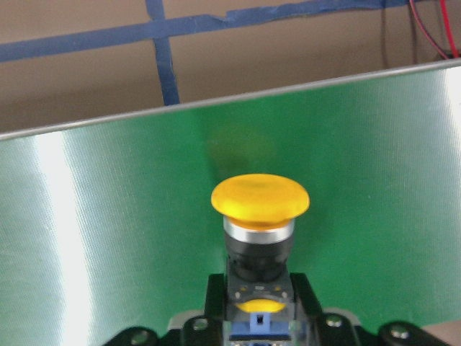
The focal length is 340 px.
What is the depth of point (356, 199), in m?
0.17
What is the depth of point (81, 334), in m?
0.18
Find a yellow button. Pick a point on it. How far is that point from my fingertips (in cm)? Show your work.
Where the fingertips would meet: pixel (256, 293), depth ≈ 16.0 cm
Yellow button: pixel (260, 202), depth ≈ 13.9 cm
Forward = object depth - fingertip depth = 13.9 - 16.0 = -2.1 cm
Right of the fingertips ≈ 0.0 cm
Down from the fingertips ≈ -4.6 cm
Total distance = √(forward² + right² + down²) = √((-2.1)² + 0.0² + (-4.6)²) = 5.1 cm
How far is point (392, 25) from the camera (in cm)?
21.6
